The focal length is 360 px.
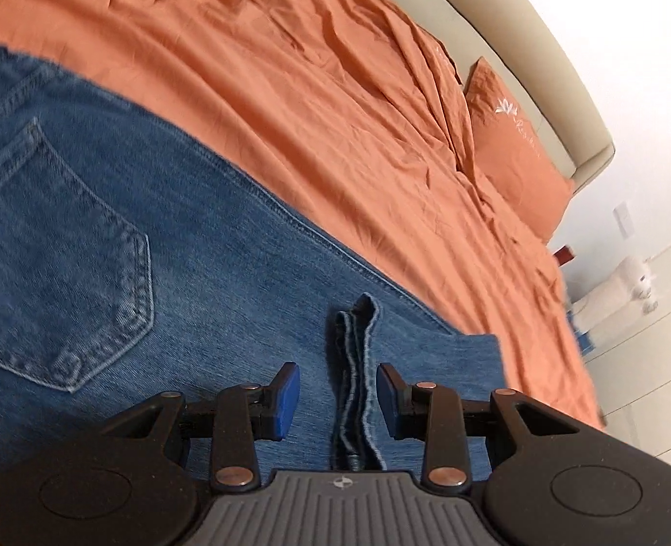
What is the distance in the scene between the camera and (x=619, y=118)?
1.190 metres

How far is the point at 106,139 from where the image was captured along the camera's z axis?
0.192m

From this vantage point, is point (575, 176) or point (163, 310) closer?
point (163, 310)

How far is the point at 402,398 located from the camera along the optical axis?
0.102m

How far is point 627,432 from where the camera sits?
1459 millimetres

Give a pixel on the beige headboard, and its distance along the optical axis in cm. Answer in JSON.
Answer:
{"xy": [510, 42], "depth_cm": 95.6}

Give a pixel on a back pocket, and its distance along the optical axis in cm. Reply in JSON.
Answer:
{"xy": [49, 271], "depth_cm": 14.6}

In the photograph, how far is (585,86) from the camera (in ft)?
3.605

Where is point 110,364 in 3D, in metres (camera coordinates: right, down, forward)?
(-0.111, 0.044, 0.148)

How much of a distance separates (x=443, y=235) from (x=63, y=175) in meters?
0.523

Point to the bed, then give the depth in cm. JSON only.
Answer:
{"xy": [340, 105], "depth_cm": 55.1}

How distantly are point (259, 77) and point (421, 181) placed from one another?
0.344m

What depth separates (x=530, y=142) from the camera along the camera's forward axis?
1042 mm

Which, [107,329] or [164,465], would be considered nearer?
[164,465]

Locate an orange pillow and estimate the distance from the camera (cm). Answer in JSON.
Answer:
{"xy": [520, 154], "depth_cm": 102.6}

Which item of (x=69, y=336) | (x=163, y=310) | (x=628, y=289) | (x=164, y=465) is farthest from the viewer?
(x=628, y=289)

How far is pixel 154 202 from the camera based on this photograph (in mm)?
216

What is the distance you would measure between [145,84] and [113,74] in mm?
33

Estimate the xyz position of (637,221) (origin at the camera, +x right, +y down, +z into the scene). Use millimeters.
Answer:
(1875, -342, 1654)

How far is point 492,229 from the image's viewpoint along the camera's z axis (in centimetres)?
81.0

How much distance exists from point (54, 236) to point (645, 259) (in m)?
2.272
